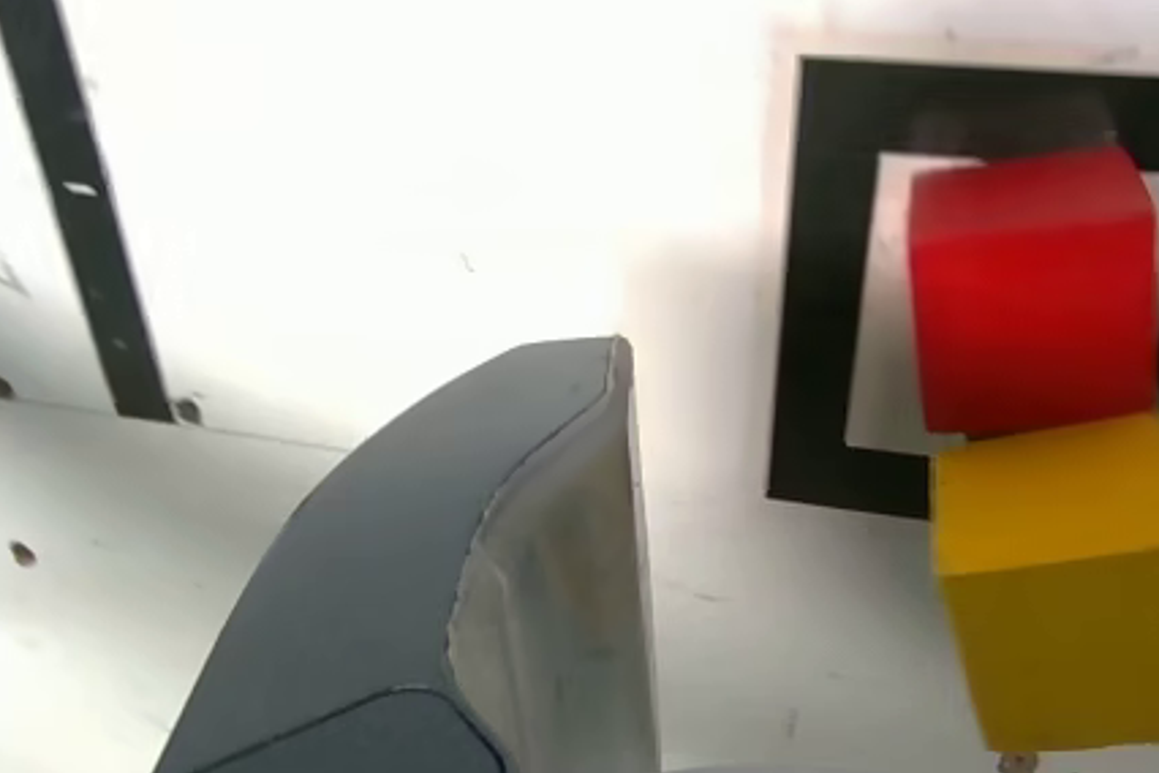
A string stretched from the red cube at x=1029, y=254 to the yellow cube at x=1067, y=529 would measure 4.6 cm.
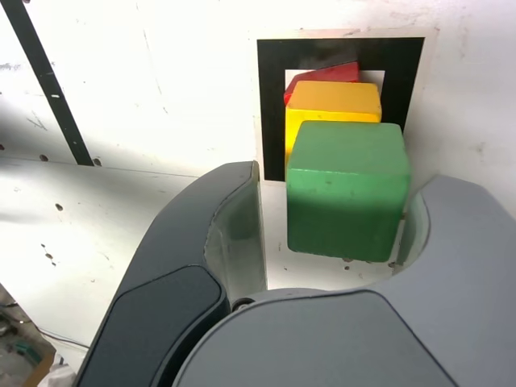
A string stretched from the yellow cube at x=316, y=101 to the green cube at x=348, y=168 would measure 5.2 cm.
